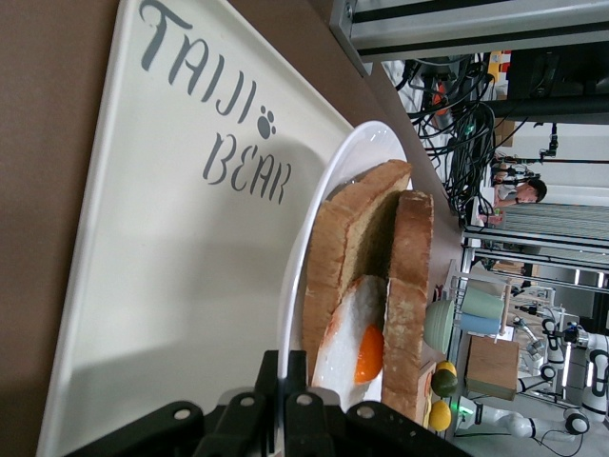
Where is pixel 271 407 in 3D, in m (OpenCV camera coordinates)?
(-0.013, 0.061, 0.129)

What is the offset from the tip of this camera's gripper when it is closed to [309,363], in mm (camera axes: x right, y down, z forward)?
(11, -2, 6)

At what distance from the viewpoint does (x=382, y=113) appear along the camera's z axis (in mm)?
429

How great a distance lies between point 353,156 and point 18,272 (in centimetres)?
15.3

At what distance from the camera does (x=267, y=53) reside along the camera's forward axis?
0.212 metres

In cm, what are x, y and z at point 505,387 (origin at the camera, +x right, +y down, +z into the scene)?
(135.6, 105.5, 250.1)

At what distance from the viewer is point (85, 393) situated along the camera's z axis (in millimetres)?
146

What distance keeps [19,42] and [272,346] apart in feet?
0.708

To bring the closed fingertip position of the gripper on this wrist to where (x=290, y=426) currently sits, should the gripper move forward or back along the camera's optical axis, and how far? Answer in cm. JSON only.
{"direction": "back", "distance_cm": 6.2}

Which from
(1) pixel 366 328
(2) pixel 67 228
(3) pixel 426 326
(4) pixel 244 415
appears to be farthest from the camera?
(3) pixel 426 326

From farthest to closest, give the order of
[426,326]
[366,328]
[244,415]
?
[426,326], [366,328], [244,415]

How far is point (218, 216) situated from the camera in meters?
0.203

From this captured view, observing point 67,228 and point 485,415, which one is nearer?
point 67,228

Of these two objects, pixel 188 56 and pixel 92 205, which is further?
pixel 188 56

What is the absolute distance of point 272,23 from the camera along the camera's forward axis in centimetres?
23.0

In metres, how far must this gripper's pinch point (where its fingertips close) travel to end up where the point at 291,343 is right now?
0.014

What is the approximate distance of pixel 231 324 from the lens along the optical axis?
22.3cm

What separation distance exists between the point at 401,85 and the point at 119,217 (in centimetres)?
40.9

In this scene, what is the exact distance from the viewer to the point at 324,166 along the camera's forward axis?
30.5 centimetres

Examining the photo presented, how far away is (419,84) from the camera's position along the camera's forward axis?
579mm

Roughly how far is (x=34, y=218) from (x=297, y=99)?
0.180m

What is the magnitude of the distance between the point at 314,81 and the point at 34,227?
21.8 cm

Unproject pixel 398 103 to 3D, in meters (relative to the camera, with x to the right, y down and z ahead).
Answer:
(0.118, -0.169, 0.479)

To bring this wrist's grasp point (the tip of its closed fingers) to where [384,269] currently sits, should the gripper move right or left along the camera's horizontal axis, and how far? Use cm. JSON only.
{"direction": "right", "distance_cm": 5.8}

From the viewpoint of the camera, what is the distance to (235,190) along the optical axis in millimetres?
212

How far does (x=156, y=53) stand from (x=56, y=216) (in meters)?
0.081

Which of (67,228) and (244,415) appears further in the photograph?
(67,228)
